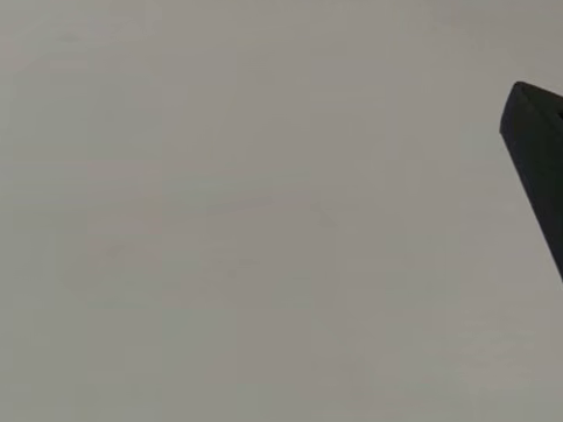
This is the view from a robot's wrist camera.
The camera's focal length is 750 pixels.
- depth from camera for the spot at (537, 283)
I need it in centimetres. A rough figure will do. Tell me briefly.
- Somewhere near 23 cm.
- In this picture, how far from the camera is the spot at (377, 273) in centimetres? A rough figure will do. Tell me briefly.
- Roughly 23 cm.
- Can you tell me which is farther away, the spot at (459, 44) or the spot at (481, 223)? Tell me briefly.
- Looks like the spot at (459, 44).
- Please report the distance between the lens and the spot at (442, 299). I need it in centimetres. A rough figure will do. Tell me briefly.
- It's roughly 23 cm from the lens.
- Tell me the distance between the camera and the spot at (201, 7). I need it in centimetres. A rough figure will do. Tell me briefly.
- The spot at (201, 7) sits about 33 cm away.
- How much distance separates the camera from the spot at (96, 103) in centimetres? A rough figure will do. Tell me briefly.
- The spot at (96, 103) sits about 28 cm away.
